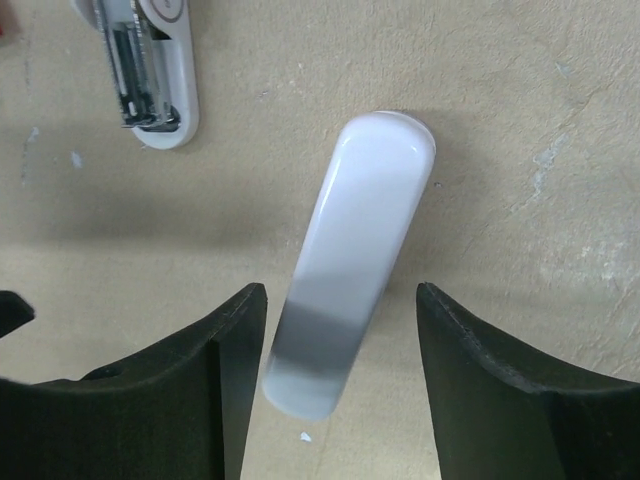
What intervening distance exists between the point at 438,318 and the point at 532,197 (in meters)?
0.065

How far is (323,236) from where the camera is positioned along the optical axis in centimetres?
12.9

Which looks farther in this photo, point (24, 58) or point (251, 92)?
point (24, 58)

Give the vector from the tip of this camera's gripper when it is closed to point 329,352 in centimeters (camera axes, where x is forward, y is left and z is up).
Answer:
(-1.0, 0.4, -1.9)

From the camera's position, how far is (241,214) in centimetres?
17.9

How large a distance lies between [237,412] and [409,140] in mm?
83

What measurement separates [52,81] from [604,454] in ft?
0.705

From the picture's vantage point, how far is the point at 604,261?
146 mm

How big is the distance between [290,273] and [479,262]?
0.076 metres

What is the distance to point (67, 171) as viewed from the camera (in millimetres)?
195

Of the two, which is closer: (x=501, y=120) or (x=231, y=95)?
(x=501, y=120)

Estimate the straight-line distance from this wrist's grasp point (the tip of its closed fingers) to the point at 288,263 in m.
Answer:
0.038

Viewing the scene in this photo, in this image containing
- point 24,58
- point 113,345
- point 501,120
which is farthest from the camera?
point 113,345

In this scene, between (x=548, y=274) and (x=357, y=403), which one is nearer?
(x=548, y=274)

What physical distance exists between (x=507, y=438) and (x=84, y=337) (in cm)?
22.3

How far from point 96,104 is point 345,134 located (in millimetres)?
117

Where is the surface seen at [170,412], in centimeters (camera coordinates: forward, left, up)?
(6.9, 2.3, -2.7)

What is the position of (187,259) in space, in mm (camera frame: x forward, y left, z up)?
(194, 58, -9)

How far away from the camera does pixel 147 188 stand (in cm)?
18.7

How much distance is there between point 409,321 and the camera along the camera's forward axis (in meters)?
0.175

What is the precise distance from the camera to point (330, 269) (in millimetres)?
131

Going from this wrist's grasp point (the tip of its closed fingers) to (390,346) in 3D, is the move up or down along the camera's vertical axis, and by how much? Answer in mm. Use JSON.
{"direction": "down", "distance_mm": 27}

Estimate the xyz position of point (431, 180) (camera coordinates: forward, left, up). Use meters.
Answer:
(0.154, -0.040, 0.021)

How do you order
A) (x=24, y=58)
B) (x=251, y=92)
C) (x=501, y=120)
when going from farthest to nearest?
(x=24, y=58), (x=251, y=92), (x=501, y=120)

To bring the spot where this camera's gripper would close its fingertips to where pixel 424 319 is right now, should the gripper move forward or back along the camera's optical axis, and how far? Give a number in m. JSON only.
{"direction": "back", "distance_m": 0.019}

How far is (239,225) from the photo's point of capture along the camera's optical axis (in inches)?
7.14

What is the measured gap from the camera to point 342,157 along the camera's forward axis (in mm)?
121
